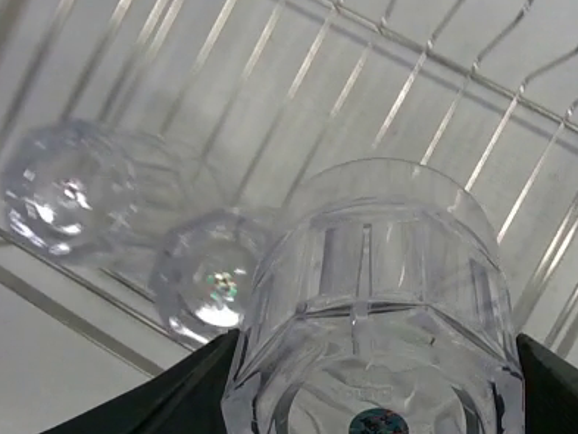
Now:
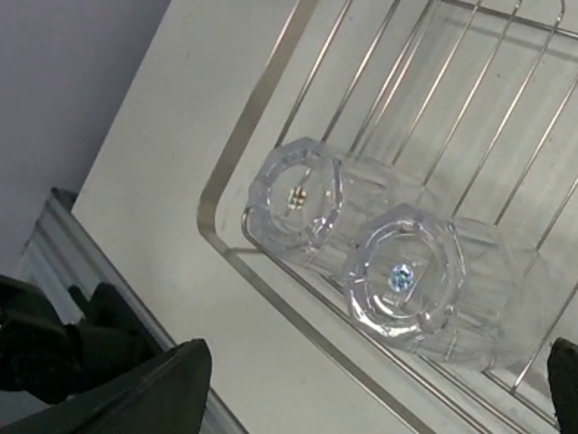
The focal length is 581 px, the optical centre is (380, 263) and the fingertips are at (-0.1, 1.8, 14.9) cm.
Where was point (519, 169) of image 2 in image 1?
[307, 150]
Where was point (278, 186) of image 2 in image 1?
[43, 176]
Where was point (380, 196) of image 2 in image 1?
[167, 181]
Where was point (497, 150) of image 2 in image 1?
[283, 128]
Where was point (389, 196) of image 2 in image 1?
[177, 179]
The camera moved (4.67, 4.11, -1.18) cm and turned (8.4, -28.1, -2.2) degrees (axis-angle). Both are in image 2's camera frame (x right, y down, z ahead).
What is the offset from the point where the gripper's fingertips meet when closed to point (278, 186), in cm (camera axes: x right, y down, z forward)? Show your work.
In image 1: (43, 176)
Lens distortion: small
With the camera's turn undone = (43, 176) rotated by (-8.4, 28.1, 2.2) degrees = (363, 263)
Shift in x = 363 - 278 = 85 px
Pixels from centre = 363 - 380 = -17 px
Depth = (focal length · move right - pixels from centre · move ahead) / shift = (581 · 4.67 - (-17) · (-1.18)) / 85 = (2713.27 - 20.06) / 85 = 2693.21 / 85 = 31.7 cm
Right of the camera = (x - centre x) · depth / focal length = (278 - 380) · 31.7 / 581 = -5.6 cm
Down from the camera = (y - centre y) · depth / focal length = (186 - 263) · 31.7 / 581 = -4.2 cm
From the fingertips = (right, down, depth) - fingertips = (-5.6, -4.2, 31.7) - (-0.1, 1.8, 14.9) = (-5.5, -6.0, 16.8) cm
Is that point where the fingertips would close? no
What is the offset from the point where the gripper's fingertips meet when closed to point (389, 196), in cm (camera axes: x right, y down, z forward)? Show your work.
In image 1: (177, 179)
Lens distortion: small
With the camera's turn undone = (177, 179) rotated by (-8.4, 28.1, 2.2) degrees = (473, 266)
Shift in x = 473 - 389 = 84 px
Pixels from centre = 473 - 380 = 93 px
Depth = (focal length · move right - pixels from centre · move ahead) / shift = (581 · 4.67 - 93 · (-1.18)) / 84 = (2713.27 - (-109.74)) / 84 = 2823.01 / 84 = 33.6 cm
Right of the camera = (x - centre x) · depth / focal length = (389 - 380) · 33.6 / 581 = 0.5 cm
Down from the camera = (y - centre y) · depth / focal length = (196 - 263) · 33.6 / 581 = -3.9 cm
From the fingertips = (right, down, depth) - fingertips = (0.5, -3.9, 33.6) - (-0.1, 1.8, 14.9) = (0.6, -5.7, 18.7) cm
Is that point where the fingertips would close? no
